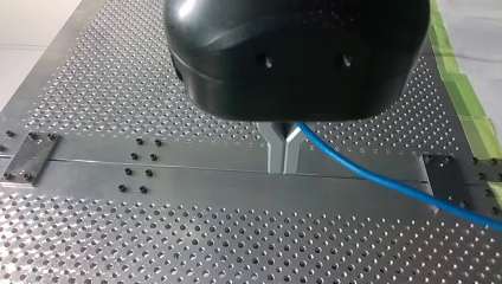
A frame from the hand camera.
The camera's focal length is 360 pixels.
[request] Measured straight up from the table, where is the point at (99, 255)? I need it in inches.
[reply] 0.0in
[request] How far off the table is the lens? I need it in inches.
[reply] 17.2in
